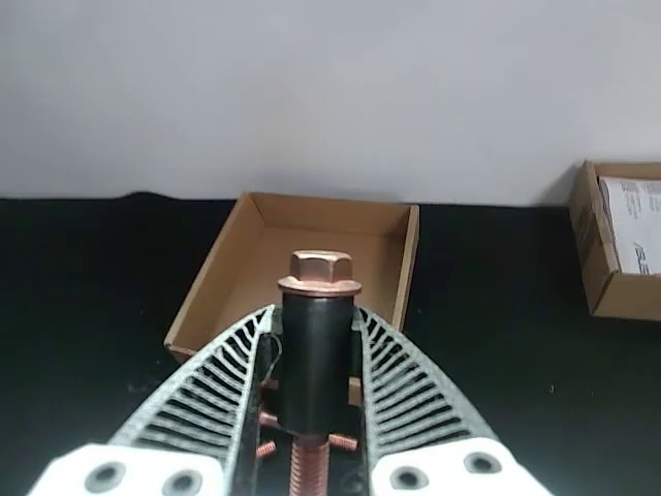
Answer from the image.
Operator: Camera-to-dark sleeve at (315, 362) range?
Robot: 12.6 cm.
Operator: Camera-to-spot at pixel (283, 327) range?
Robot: 13.0 cm.
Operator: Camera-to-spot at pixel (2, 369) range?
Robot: 37.8 cm.
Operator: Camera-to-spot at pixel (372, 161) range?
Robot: 40.6 cm.
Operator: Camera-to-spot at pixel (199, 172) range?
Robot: 45.0 cm.
